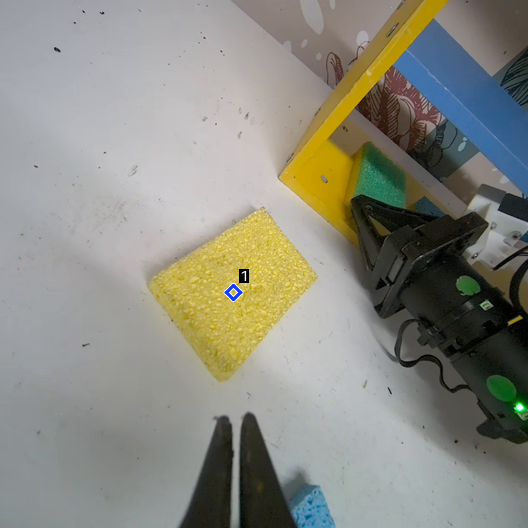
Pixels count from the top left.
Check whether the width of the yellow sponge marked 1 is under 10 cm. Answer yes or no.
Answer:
yes
